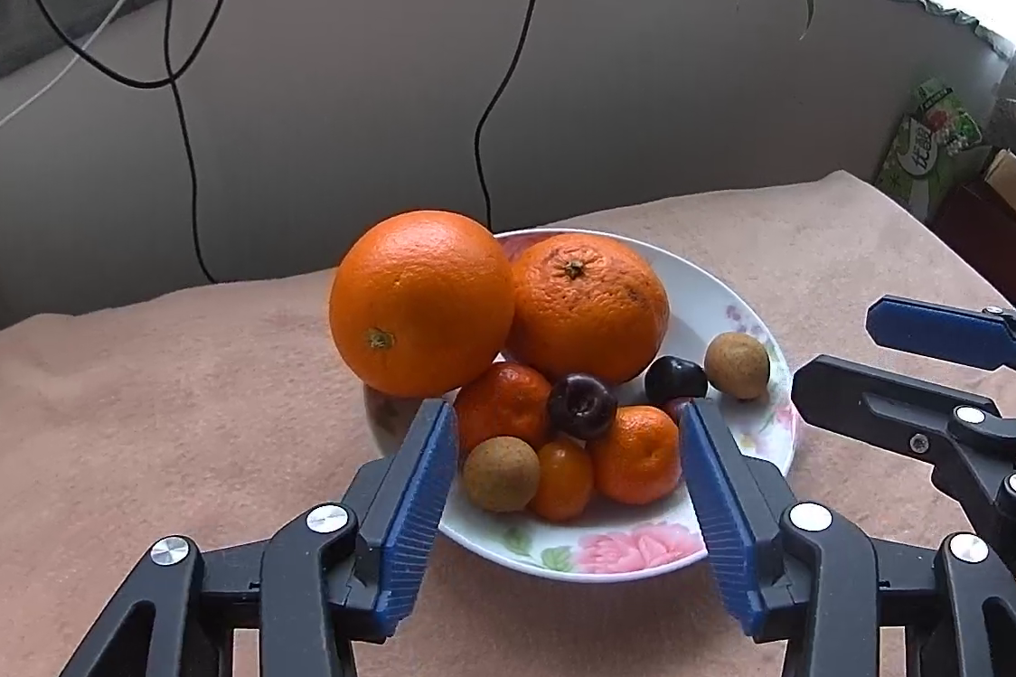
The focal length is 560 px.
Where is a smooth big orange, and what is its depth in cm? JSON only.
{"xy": [421, 297], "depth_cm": 16.2}
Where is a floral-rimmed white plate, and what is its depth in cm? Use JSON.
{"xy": [616, 542], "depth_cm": 17.0}
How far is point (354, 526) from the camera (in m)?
0.076
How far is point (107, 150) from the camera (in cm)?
28.4
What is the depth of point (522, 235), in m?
0.278
